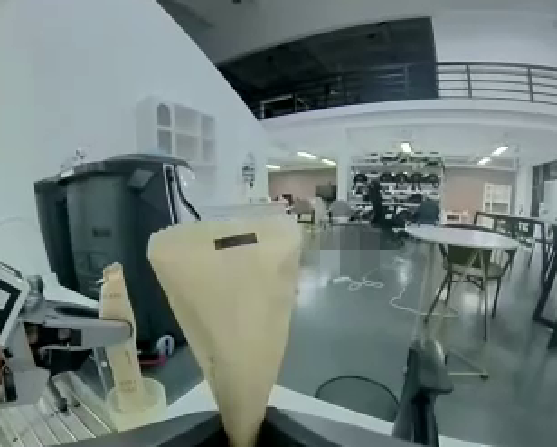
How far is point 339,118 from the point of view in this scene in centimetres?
609.3

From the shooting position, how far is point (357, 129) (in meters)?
6.07

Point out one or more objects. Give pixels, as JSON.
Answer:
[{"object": "beige fan-shaped paper packet", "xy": [226, 303]}]

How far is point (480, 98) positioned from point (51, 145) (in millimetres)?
6722

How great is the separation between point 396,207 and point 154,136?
16.334ft

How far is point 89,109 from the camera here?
2.08m

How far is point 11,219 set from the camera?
0.99m

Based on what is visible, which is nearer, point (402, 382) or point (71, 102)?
point (402, 382)

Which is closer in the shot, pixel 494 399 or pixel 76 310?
pixel 76 310

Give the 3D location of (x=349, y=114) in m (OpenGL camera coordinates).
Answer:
(1.558, 2.387, -5.912)

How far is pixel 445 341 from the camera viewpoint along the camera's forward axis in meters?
1.44

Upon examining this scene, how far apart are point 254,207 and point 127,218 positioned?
2824mm

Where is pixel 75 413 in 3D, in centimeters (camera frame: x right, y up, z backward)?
(-92.4, -82.9, -84.5)

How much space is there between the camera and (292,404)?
1.306 ft

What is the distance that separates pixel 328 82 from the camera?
264.91 inches

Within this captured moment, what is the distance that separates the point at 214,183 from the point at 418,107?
14.437 ft

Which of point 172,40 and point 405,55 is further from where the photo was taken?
point 405,55

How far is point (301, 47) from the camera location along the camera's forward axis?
6.84m
